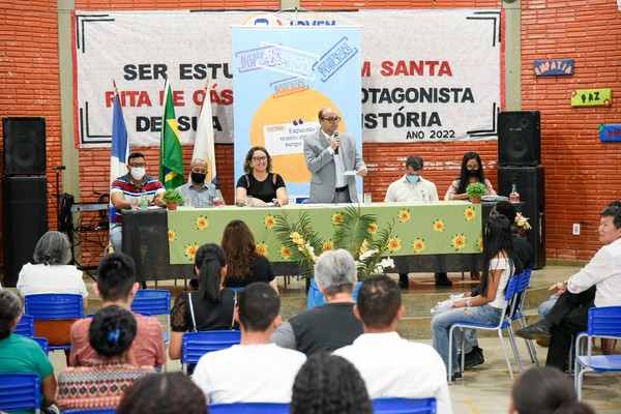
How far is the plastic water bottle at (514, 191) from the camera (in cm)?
889.1
